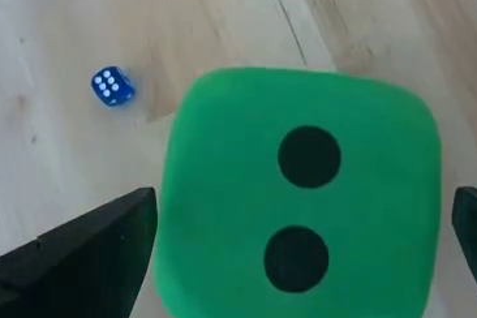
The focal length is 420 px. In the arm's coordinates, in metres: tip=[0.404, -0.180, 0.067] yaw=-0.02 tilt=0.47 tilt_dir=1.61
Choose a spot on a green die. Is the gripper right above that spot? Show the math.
Green die: at (299, 218)
Where the gripper would land: (308, 203)
Error right in the picture ≈ -0.002 m
Error up in the picture ≈ -0.003 m
Picture right, in the arm's axes = (cos(yaw), sin(yaw)) = (cos(-0.02), sin(-0.02)) = (1.000, -0.020)
Picture up, in the arm's axes = (-sin(yaw), cos(yaw)) = (0.020, 1.000)
Move = error right × picture right + error up × picture up = -0.002 × (1.000, -0.020) + (-0.003) × (0.020, 1.000) = (-0.002, -0.003) m
Target = tip + move = (0.404, -0.180) + (-0.002, -0.003) = (0.402, -0.183) m
Distance to move = √((-0.002)² + (-0.003)²) = 0.004 m
Lined up (within 0.02 m)? 0.004 < 0.02, so yes
